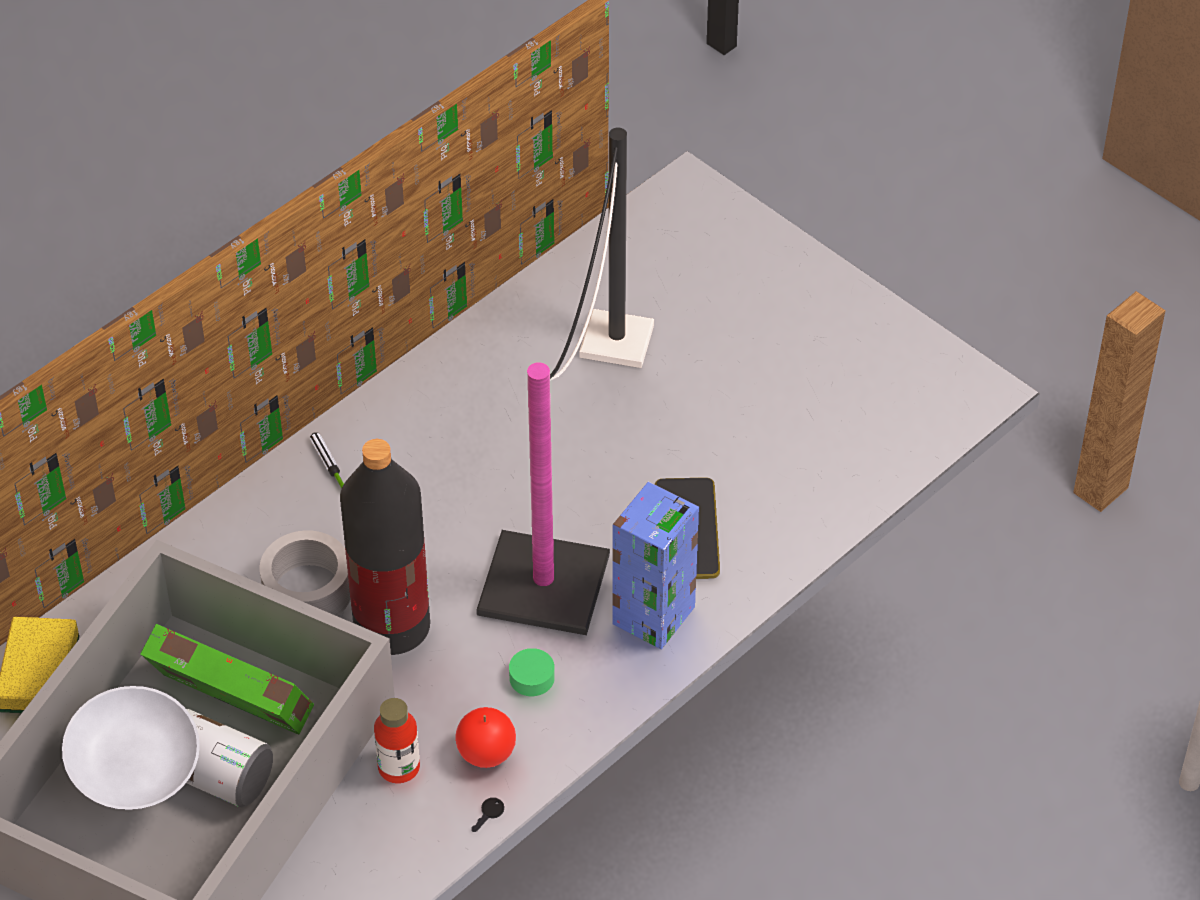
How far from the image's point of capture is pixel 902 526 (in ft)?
14.592

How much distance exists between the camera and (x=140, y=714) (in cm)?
328.7

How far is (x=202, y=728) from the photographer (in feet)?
10.774

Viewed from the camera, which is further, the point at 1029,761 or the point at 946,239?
the point at 946,239

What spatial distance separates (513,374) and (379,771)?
1.971 ft

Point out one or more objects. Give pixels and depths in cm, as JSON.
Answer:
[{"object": "sponge", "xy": [33, 658], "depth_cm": 340.1}, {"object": "cylinder", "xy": [531, 672], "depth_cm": 339.9}]

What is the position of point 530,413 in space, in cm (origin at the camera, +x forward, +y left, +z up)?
(325.8, 7.5, 3.9)

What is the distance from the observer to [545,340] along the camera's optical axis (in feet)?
12.298

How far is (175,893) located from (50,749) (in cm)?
21.9

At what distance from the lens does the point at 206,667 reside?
3322 mm

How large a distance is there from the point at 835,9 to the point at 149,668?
7.237 feet

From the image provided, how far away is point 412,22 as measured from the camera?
202.74 inches

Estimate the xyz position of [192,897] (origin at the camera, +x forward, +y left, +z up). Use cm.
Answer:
(323.3, 43.4, -47.7)

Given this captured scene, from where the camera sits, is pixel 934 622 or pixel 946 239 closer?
pixel 934 622

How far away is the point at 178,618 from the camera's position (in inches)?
136.63

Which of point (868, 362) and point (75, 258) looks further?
point (75, 258)

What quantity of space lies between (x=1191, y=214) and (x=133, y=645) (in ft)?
7.029

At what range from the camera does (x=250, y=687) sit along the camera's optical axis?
330.5 centimetres
